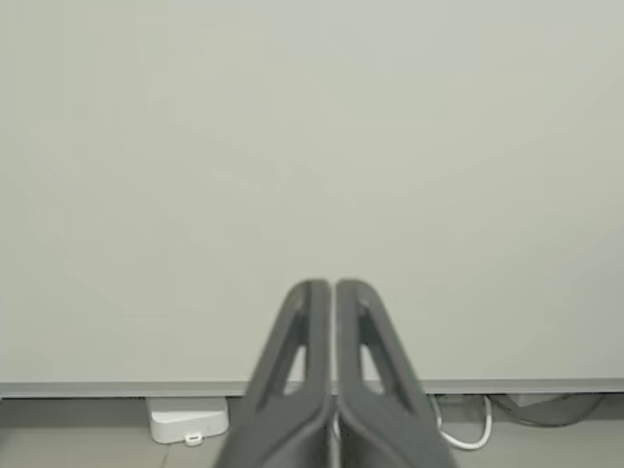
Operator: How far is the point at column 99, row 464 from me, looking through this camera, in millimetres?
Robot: roughly 834 millimetres
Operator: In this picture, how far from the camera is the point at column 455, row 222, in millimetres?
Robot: roughly 764 millimetres
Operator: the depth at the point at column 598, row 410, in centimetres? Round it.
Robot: roughly 92 centimetres
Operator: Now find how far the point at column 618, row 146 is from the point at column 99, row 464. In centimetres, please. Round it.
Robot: roughly 68 centimetres
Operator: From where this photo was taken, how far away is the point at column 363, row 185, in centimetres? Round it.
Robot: roughly 75 centimetres
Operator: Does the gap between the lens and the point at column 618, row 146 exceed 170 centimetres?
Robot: no
